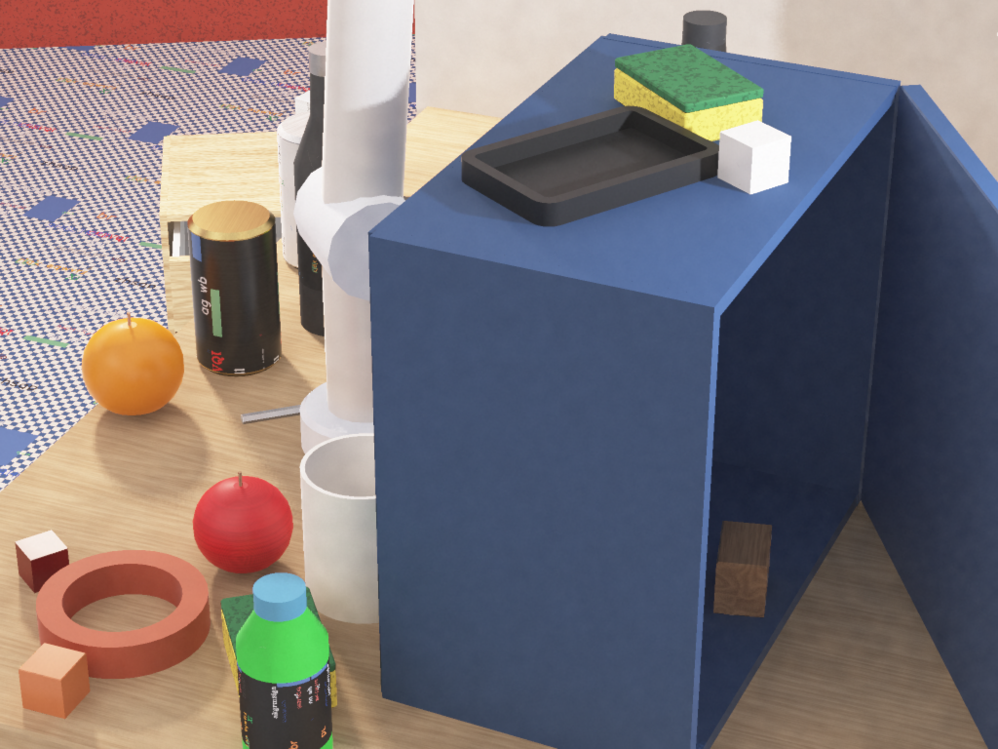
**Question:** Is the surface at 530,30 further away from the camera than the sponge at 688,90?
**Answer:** yes

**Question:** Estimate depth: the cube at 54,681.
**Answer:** about 4.5ft

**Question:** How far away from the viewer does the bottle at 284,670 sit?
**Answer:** about 4.2ft

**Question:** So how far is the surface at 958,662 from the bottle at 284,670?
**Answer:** about 1.4ft

